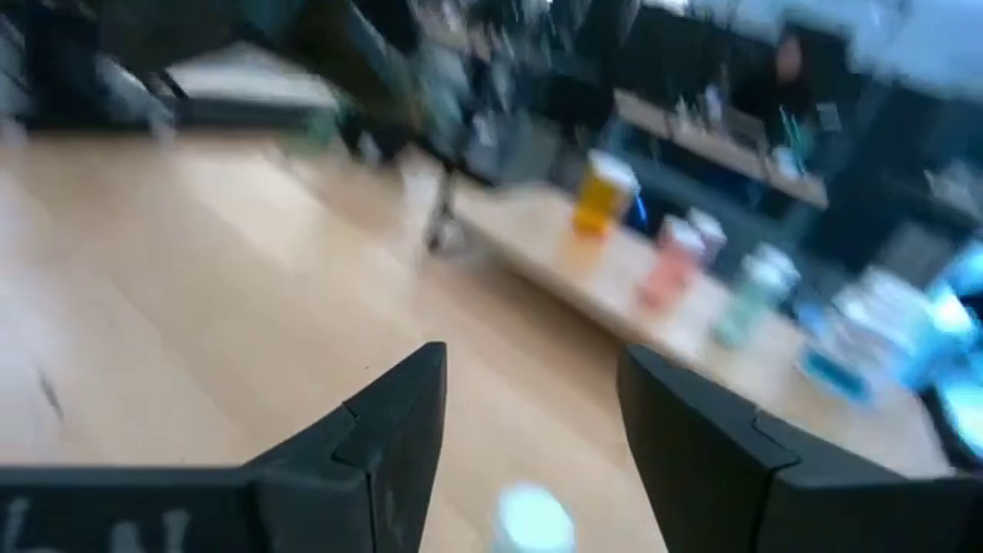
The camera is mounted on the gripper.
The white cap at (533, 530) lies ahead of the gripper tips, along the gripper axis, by 1 in.
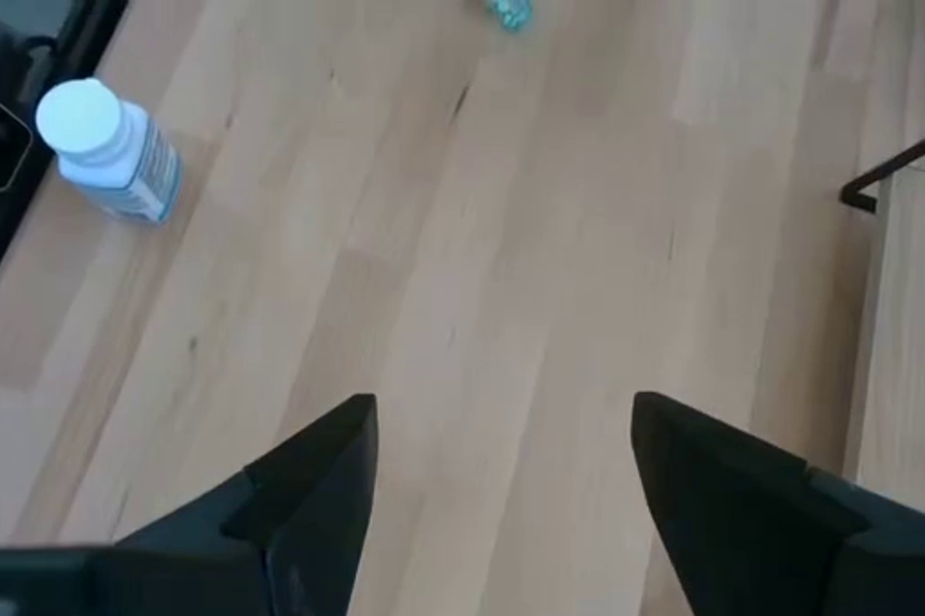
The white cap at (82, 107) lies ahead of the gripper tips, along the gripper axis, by 8 in.
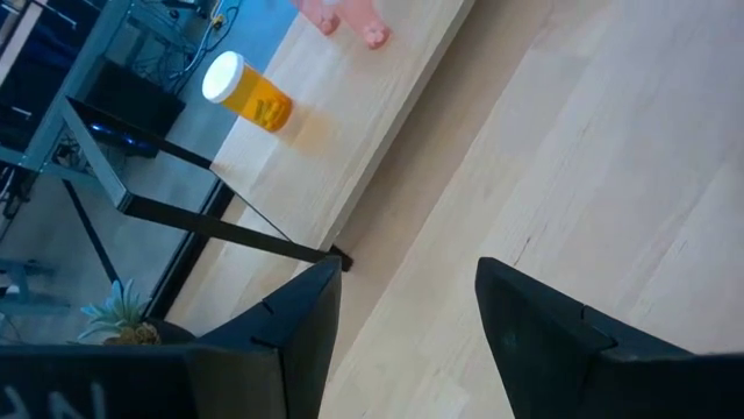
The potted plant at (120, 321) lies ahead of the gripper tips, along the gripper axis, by 7 in.
